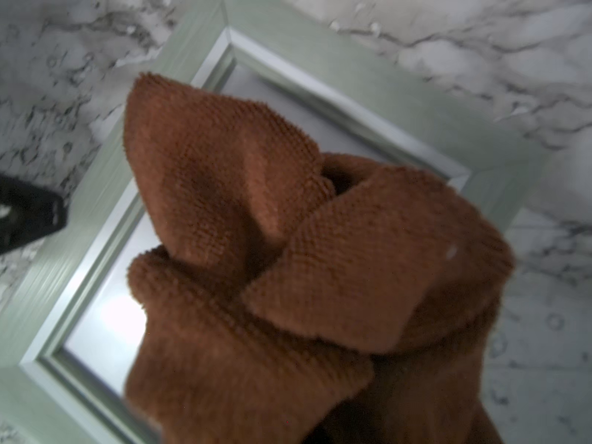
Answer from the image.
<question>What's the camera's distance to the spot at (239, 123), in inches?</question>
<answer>about 2.7 inches</answer>
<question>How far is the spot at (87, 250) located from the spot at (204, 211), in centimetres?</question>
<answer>about 7.9 centimetres</answer>
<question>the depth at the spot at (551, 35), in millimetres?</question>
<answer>about 113 millimetres</answer>
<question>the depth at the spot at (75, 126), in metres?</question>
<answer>about 0.116 metres</answer>
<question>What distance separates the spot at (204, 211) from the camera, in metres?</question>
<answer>about 0.067 metres</answer>
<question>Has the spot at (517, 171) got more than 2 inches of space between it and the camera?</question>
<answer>yes</answer>
